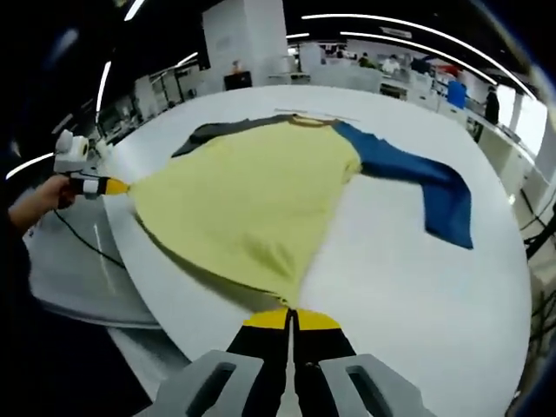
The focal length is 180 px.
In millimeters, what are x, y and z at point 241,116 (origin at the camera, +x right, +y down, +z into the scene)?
(-149, -346, 514)

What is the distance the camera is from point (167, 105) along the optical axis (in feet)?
12.39

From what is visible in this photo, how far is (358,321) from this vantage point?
0.13 meters

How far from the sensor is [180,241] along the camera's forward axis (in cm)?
19.6

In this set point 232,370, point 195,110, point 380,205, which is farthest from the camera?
point 195,110

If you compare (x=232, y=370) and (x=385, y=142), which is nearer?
(x=232, y=370)

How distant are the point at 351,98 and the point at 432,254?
737 mm

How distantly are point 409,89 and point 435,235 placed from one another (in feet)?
7.26

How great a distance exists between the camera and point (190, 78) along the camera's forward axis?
3292 mm

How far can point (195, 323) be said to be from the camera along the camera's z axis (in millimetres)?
136

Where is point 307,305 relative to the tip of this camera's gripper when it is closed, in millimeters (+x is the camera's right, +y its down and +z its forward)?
(5, 13, 16)

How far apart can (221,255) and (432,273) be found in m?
0.22

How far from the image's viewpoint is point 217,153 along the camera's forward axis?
33.1 centimetres

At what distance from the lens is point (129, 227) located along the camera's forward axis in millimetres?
232

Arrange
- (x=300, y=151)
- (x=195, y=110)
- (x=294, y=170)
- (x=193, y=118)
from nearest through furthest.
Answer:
1. (x=294, y=170)
2. (x=300, y=151)
3. (x=193, y=118)
4. (x=195, y=110)

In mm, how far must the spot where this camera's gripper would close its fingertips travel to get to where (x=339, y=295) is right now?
38

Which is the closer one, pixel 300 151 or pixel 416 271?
pixel 416 271

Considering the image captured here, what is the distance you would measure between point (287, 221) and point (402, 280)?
0.13m

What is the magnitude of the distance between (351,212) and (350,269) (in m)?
0.07

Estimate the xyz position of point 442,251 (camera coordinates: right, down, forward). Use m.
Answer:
(0.178, 0.032, 0.155)

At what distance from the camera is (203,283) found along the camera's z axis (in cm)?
16.3

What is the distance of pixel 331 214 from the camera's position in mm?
206

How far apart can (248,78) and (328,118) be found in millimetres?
2568

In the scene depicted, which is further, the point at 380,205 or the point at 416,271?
the point at 380,205

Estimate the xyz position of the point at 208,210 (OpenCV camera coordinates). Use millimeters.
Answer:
(-101, -16, 221)

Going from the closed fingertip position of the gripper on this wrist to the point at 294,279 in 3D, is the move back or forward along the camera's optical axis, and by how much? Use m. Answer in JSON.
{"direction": "forward", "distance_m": 0.021}

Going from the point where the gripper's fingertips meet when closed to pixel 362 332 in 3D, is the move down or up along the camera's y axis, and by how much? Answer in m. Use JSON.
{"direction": "down", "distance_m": 0.033}
